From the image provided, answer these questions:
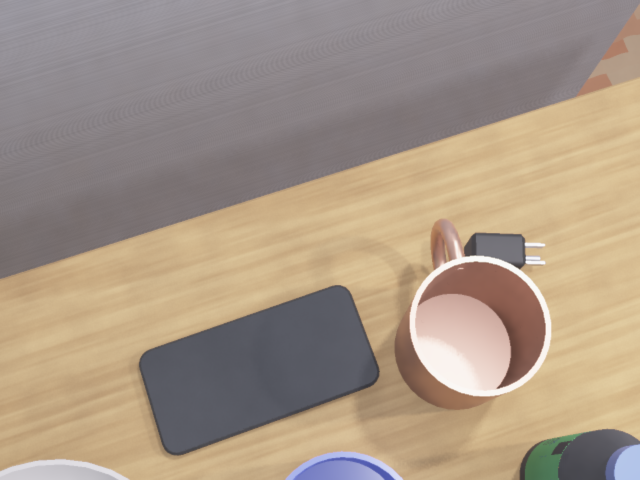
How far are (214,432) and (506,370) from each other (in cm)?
20.2

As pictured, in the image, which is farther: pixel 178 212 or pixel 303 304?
pixel 178 212

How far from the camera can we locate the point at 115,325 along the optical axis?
0.585 meters

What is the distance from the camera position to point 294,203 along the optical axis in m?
0.612

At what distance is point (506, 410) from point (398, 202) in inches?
6.47

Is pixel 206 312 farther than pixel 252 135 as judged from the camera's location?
No

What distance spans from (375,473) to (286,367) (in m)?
0.091

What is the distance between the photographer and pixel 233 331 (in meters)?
0.577

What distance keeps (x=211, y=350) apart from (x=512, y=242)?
0.217 meters

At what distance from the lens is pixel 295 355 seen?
1.879ft

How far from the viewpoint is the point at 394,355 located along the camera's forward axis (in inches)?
22.90

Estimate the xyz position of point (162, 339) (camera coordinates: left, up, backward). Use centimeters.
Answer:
(10.9, -6.9, -58.3)

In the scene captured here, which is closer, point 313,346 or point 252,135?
point 313,346

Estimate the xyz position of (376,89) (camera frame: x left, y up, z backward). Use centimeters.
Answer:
(-7.9, 21.2, -118.4)

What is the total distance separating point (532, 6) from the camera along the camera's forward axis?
1101 mm

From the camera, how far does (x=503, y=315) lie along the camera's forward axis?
1.884 feet

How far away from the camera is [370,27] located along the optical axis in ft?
3.311
